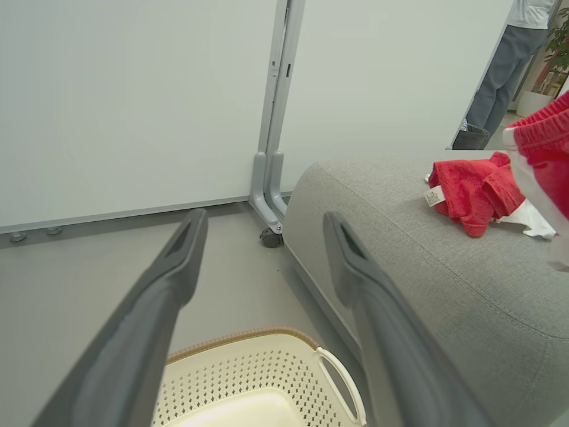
Looking at the person @ 504,66 and pixel 518,369, what sits nearer the lens is pixel 518,369.
Relative to the camera, pixel 403,344 sits at a depth of 6.4 cm.
From the lens, pixel 280,276 is about 80.0 cm away.
The actual distance between pixel 287,19 and the person @ 504,66 is close to 187.0 cm.
The camera's distance to pixel 42,104 comes out to 55.3 cm.
From the lens, pixel 41,227 is about 68.4 cm away.
